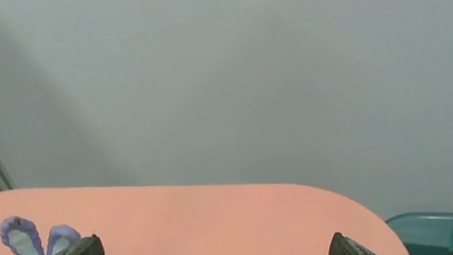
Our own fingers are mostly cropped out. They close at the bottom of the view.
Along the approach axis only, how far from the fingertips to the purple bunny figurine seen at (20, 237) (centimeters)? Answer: 3.7
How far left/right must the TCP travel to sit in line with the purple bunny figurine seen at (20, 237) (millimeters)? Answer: left by 97
